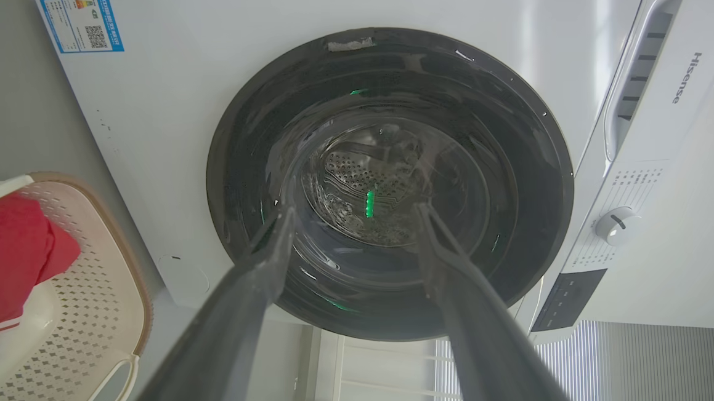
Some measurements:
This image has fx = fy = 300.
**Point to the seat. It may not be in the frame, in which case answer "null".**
null

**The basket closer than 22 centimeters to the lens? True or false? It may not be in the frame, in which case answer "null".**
false

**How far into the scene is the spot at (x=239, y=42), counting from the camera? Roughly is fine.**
approximately 36 centimeters

